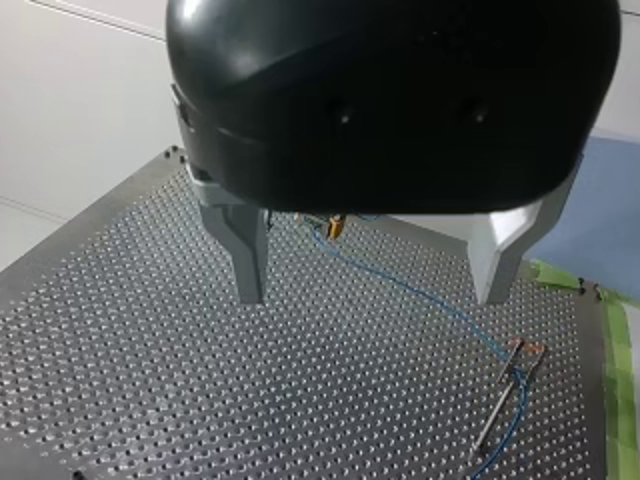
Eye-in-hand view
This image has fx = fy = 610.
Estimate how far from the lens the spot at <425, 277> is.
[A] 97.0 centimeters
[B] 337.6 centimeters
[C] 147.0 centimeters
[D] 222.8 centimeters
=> A
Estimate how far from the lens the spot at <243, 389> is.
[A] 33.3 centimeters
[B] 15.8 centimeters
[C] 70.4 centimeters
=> C
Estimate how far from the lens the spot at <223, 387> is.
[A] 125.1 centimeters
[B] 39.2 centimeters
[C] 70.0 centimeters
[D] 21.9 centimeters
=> C
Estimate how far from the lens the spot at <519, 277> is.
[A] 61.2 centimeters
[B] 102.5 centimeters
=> B
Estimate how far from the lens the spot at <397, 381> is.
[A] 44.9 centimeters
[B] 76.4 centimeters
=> B
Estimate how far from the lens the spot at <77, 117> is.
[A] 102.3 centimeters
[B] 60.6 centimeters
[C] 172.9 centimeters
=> C
